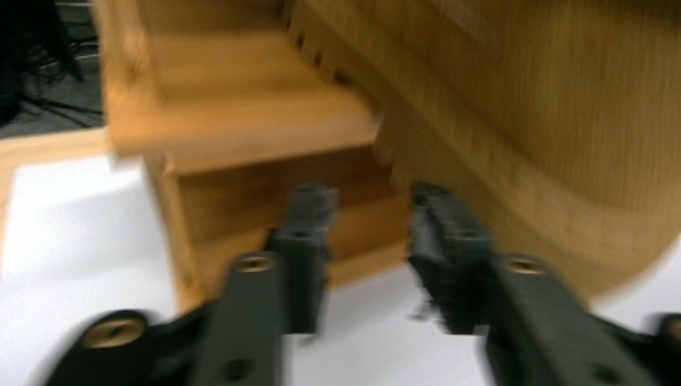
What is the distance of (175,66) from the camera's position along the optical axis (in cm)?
16.4

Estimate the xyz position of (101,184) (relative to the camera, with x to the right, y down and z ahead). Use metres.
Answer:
(-0.231, -0.008, 0.337)

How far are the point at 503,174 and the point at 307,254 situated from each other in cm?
8.7

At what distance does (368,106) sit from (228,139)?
69 mm

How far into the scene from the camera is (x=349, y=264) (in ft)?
1.064

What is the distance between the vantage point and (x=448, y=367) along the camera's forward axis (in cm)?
28.5

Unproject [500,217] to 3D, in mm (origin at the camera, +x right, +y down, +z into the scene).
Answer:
(52, 8, 111)

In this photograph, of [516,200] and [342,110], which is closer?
[516,200]

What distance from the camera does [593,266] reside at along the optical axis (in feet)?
0.370

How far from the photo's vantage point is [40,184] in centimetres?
32.3

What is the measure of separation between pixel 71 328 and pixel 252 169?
20.5cm

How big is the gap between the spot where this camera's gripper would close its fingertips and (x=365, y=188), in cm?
28.3

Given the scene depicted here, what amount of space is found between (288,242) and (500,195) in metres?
0.082

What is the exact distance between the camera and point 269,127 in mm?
141

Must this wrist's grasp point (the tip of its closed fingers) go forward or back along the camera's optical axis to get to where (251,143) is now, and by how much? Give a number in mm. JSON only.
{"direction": "forward", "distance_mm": 28}

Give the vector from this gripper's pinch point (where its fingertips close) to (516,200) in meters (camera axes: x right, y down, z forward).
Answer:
(0.054, -0.004, 0.013)

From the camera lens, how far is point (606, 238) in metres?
0.117

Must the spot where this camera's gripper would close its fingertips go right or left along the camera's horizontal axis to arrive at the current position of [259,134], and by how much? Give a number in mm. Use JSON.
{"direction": "left", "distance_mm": 43}

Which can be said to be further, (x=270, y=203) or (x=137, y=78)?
(x=270, y=203)

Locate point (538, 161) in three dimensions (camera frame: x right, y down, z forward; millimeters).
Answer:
(72, -11, 125)

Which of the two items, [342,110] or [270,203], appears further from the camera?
[270,203]

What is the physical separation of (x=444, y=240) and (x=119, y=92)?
131 mm

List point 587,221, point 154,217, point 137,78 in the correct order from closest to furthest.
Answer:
point 587,221 < point 137,78 < point 154,217

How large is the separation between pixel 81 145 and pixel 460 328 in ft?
1.382

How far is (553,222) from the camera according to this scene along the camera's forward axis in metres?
0.119

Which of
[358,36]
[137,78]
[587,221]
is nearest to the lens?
[587,221]

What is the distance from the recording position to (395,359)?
0.281 meters
